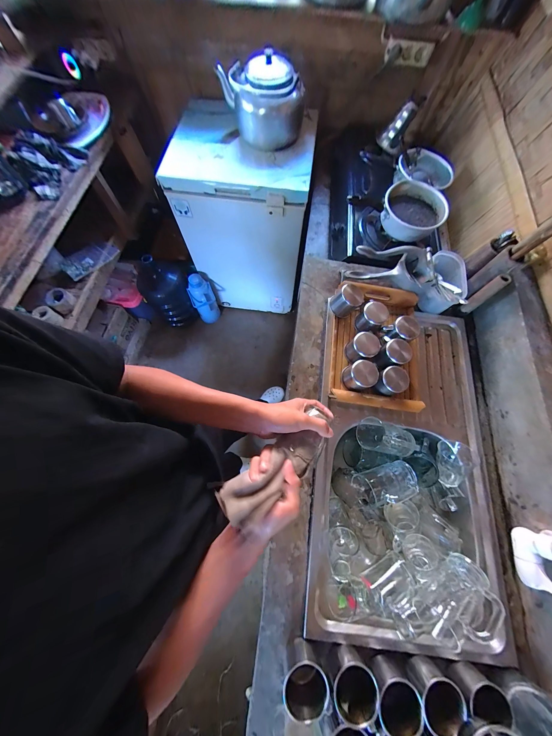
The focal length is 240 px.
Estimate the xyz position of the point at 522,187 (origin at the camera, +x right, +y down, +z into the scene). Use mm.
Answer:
(720, -527, 688)

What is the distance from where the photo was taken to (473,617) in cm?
41.3

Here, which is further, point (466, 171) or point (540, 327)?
point (466, 171)

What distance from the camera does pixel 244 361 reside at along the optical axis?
64.60 inches

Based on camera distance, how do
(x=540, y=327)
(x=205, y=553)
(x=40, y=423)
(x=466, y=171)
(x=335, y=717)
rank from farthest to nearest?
(x=466, y=171)
(x=540, y=327)
(x=335, y=717)
(x=205, y=553)
(x=40, y=423)

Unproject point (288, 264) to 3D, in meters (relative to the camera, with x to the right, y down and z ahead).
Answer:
(0.068, -0.549, 1.248)

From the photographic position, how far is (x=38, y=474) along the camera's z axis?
171 millimetres

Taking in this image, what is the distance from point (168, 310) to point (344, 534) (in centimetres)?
141.4

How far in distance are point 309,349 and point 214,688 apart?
1.558 meters

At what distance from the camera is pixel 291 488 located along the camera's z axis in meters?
0.333

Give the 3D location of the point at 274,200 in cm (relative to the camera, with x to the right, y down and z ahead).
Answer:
(-0.5, -64.4, 90.2)

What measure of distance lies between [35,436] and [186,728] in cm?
171.3

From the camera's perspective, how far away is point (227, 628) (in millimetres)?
1088

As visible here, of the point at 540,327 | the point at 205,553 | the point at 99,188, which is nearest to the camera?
the point at 205,553

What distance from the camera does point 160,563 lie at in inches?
10.29

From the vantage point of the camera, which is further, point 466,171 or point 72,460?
point 466,171

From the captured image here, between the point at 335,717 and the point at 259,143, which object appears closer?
the point at 335,717

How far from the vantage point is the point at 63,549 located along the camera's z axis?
173mm

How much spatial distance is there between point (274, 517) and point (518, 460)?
58.2cm

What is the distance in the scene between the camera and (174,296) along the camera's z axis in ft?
4.473

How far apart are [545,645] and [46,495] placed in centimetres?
81.6

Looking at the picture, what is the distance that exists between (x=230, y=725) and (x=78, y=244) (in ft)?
7.401

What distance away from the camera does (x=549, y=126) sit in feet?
2.140
